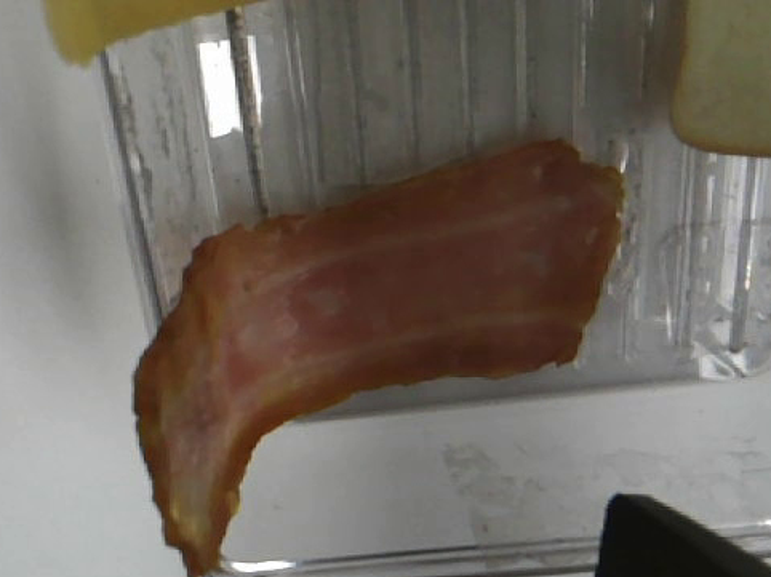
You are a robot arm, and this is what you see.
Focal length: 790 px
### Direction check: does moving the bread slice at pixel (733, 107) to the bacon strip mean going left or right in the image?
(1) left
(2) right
(1) left

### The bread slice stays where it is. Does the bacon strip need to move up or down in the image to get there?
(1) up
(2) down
(1) up

